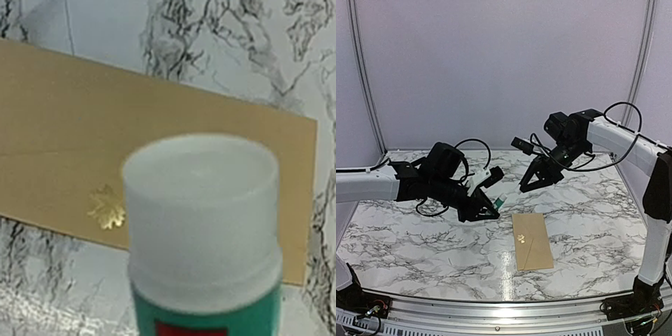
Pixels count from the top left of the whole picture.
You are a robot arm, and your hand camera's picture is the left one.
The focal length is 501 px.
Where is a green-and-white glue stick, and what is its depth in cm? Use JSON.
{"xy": [203, 287], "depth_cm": 5.0}
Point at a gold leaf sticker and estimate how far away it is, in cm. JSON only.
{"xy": [108, 209], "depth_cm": 26.6}
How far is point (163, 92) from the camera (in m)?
0.310
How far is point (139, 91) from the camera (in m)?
0.306
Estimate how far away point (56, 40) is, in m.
0.311
